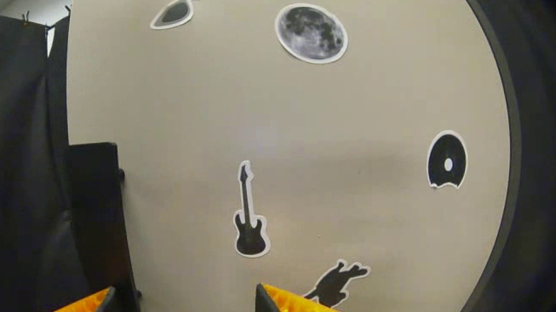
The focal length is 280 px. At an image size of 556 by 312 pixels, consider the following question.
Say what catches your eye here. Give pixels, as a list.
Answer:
- cabinet door [318,211]

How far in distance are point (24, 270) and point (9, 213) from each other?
282mm

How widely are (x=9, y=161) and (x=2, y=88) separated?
1.041 feet

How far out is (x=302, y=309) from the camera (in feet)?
0.369

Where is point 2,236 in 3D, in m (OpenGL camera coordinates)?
(-0.951, -0.341, -0.552)

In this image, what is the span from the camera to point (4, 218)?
0.552 metres

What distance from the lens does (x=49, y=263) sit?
1.916 feet

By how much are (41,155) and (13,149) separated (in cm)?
11.9

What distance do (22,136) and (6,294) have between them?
30.36 inches

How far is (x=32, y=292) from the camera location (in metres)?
0.597

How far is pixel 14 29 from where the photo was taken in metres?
0.580

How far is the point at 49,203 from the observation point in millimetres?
628

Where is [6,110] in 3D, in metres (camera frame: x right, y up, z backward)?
(-0.883, 0.200, -0.558)

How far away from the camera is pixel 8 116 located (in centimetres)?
56.3

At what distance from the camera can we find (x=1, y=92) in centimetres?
54.5
